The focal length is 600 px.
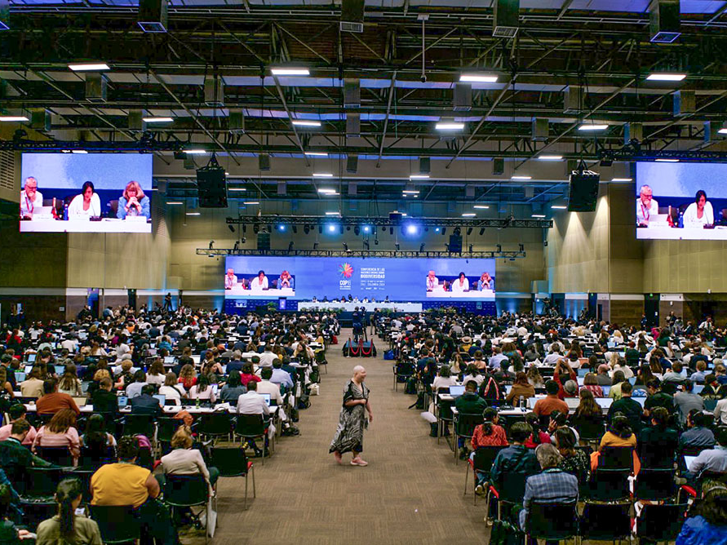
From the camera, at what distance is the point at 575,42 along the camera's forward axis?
13.1 m

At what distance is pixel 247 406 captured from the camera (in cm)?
813

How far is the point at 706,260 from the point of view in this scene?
879 inches

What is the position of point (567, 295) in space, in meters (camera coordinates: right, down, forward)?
(11.41, 1.30, 33.37)

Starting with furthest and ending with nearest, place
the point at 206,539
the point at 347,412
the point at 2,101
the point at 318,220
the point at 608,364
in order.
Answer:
the point at 318,220 → the point at 2,101 → the point at 608,364 → the point at 347,412 → the point at 206,539

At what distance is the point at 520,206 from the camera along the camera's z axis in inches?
1576

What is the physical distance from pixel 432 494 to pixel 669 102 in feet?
49.7

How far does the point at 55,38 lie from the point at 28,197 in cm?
454

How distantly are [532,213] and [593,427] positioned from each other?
1334 inches

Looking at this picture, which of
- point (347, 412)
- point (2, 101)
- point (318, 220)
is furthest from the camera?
point (318, 220)

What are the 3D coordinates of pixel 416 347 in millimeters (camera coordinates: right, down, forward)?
(1471, 2088, 16596)

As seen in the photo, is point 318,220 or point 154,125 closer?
point 154,125

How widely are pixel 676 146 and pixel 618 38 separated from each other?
11595 mm

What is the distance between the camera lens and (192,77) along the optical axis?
1579cm

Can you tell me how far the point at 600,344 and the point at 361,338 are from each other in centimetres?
1139

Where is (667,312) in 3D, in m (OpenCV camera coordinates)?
(12.82, 1.67, 25.11)

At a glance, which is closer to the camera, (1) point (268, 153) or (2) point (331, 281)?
(1) point (268, 153)

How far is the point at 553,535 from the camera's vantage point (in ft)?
14.3

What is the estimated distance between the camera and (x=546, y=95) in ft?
57.9

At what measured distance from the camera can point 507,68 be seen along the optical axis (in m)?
12.5

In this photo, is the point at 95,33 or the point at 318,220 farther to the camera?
the point at 318,220

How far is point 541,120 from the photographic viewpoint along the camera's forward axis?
18.1m

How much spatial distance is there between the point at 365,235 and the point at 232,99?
22.4 m
